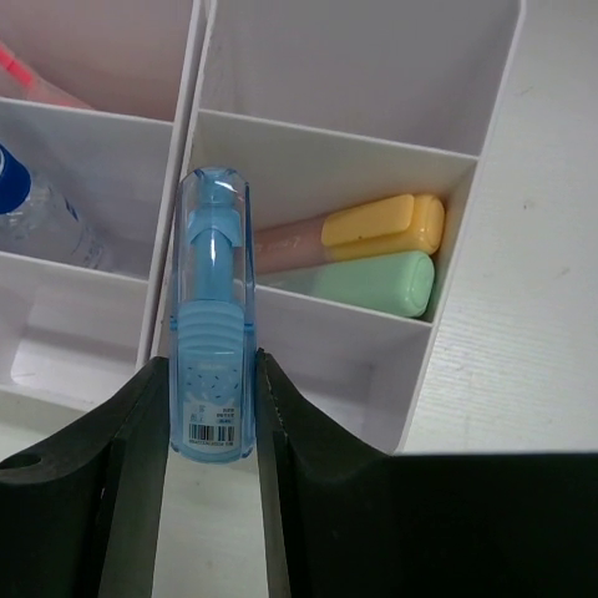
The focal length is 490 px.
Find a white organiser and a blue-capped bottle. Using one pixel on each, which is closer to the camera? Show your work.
White organiser: at (338, 102), depth ≈ 19.6 cm
Blue-capped bottle: at (213, 339), depth ≈ 13.3 cm
Compare the depths: 13.3 < 19.6
Answer: blue-capped bottle
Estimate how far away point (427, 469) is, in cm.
3.3
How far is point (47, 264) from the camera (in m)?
0.178
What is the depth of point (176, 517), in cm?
23.6
